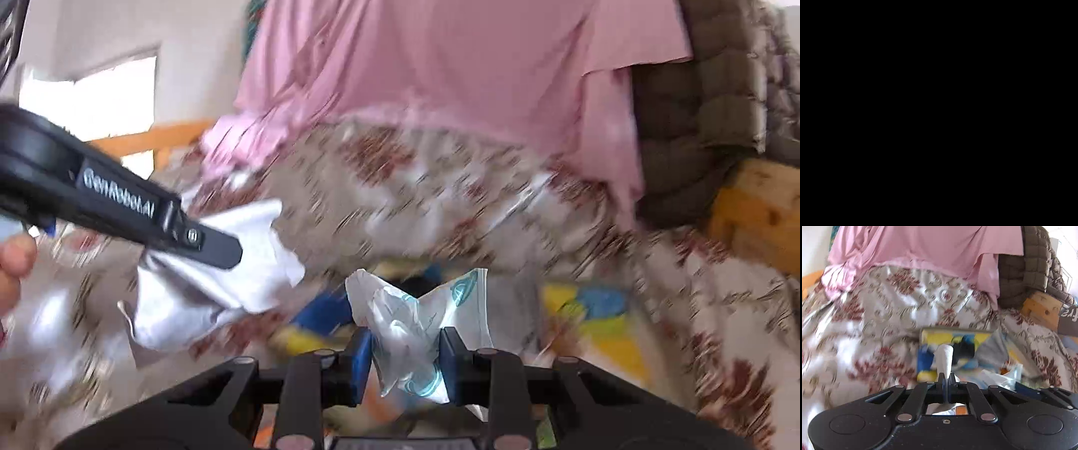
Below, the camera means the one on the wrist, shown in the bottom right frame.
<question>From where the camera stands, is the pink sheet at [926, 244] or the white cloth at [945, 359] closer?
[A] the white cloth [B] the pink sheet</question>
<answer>A</answer>
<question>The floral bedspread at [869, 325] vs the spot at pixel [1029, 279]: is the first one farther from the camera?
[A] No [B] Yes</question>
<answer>A</answer>
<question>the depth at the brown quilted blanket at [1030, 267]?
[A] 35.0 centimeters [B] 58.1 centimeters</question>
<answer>B</answer>
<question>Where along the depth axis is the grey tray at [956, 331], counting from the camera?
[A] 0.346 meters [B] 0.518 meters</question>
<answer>B</answer>
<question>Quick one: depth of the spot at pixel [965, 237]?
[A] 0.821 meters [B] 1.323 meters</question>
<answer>A</answer>
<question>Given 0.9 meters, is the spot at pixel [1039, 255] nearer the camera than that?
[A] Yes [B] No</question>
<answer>A</answer>
